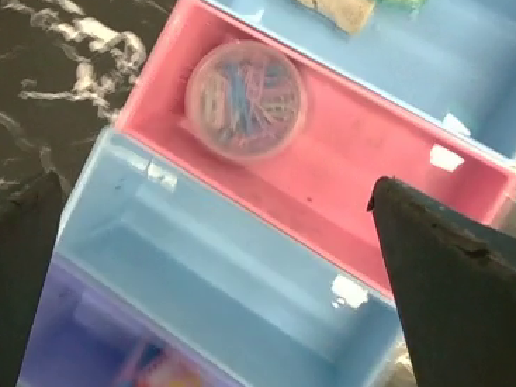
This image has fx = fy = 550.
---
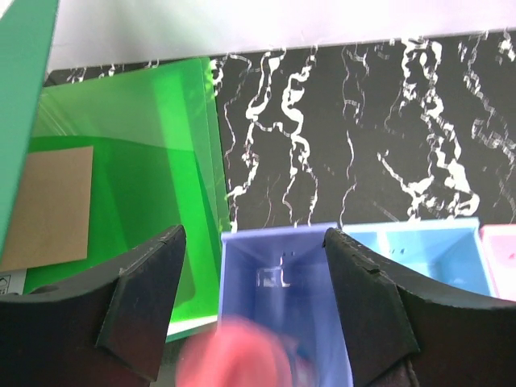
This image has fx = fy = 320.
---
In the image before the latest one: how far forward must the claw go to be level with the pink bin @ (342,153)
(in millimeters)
The pink bin @ (342,153): 102 millimeters.
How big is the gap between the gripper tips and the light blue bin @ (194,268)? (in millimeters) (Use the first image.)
Approximately 199 millimeters.
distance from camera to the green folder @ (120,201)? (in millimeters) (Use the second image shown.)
Somewhere near 321 millimeters.
